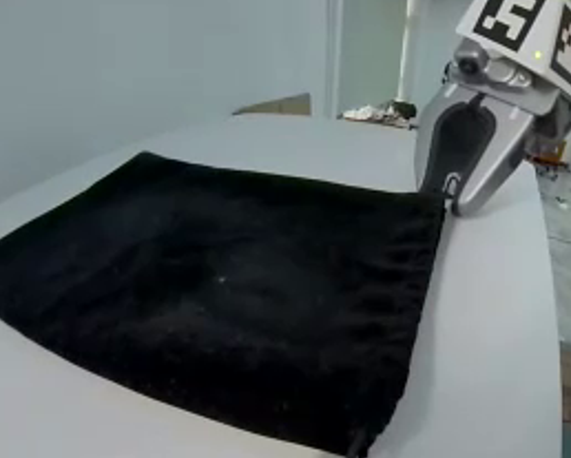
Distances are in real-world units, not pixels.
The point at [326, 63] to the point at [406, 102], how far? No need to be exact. ~305 cm.
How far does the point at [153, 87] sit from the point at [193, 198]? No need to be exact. ~59 cm.
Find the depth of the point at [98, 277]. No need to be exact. ~21 cm.
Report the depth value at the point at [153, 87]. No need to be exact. ~77 cm.
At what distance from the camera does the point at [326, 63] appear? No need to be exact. ~168 cm.
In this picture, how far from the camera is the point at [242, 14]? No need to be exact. ~99 cm.
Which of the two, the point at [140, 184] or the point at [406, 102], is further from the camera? The point at [406, 102].
